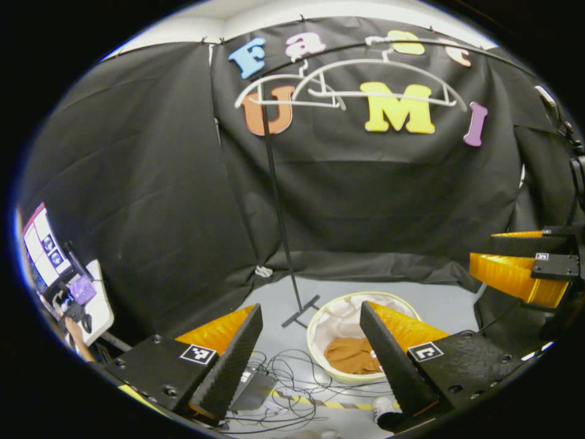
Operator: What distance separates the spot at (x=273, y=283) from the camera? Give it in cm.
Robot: 126.9 cm
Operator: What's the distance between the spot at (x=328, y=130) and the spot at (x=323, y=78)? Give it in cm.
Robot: 30.4 cm
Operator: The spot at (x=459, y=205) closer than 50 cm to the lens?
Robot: No
